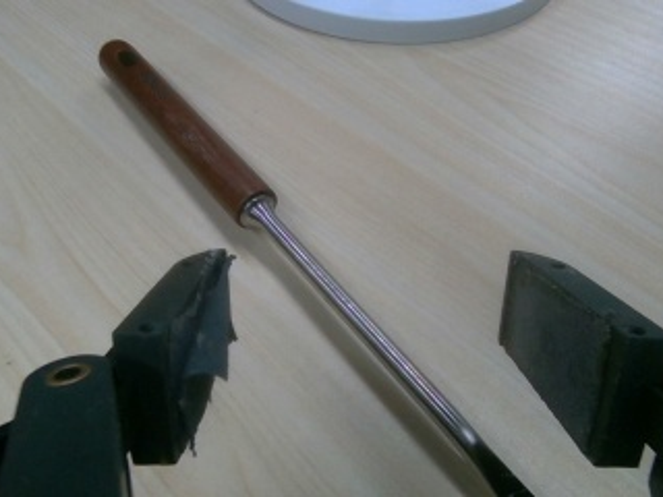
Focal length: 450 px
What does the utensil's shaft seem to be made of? Shiny metal
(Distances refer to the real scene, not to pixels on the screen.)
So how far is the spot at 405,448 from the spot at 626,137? It comes to 16.3 cm.
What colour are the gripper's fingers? The gripper's fingers are black.
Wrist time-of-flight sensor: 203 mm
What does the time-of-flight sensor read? 203 mm
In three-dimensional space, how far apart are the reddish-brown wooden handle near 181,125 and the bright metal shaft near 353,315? Around 9.8 cm.
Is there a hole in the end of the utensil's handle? Yes, there is a hole near the end of the handle.
